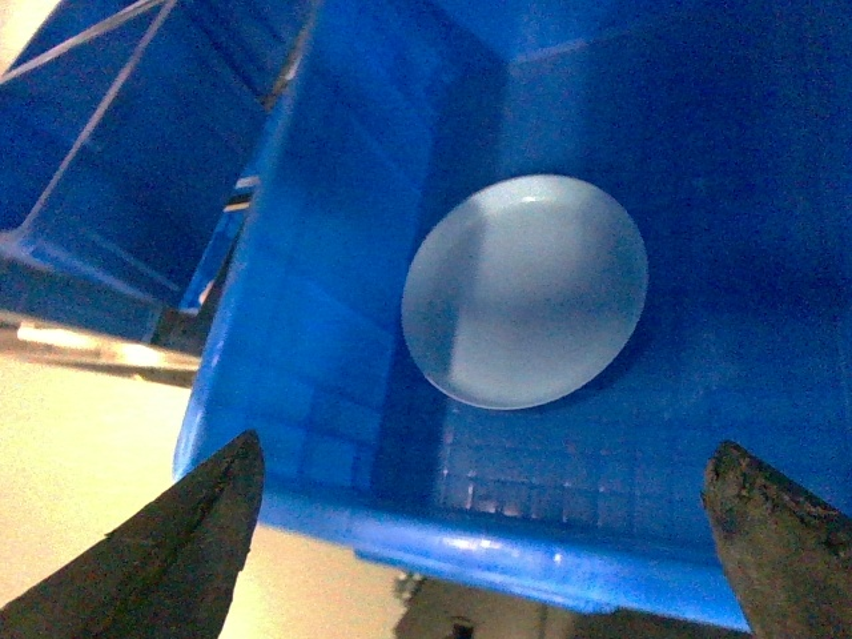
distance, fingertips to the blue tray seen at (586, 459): 25.6 centimeters.
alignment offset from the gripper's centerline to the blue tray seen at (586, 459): 8.3 centimeters to the right; 16.7 centimeters down.
